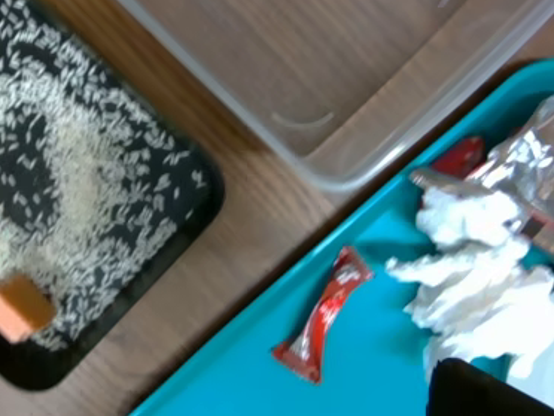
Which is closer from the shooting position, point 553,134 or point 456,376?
point 456,376

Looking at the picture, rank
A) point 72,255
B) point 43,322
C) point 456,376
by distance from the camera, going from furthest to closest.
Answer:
point 72,255 > point 43,322 > point 456,376

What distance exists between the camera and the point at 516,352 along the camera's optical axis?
0.295 metres

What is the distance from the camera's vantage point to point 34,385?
28.2 centimetres

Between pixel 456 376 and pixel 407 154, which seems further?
pixel 407 154

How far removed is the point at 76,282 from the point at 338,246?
0.173 metres

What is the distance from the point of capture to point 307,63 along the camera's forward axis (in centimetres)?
30.8

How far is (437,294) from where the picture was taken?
0.991 ft

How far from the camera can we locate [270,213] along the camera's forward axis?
12.52 inches

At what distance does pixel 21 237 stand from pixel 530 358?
320mm

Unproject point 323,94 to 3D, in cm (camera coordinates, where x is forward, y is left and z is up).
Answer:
(31.1, -2.8, 7.1)

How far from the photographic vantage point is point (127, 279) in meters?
0.311

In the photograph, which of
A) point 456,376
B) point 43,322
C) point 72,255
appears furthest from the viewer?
point 72,255

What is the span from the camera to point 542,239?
285 millimetres

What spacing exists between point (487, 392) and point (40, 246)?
0.289 m

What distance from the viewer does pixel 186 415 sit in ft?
1.073

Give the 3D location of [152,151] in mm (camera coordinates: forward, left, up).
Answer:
(302, 80, 36)

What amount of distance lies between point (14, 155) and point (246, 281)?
17.3 centimetres

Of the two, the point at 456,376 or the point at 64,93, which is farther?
the point at 64,93

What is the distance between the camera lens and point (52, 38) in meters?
0.286

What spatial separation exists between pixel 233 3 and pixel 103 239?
0.561ft

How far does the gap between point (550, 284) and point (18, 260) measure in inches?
12.58

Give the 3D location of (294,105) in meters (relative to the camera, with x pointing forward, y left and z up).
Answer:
(0.310, -0.010, 0.065)
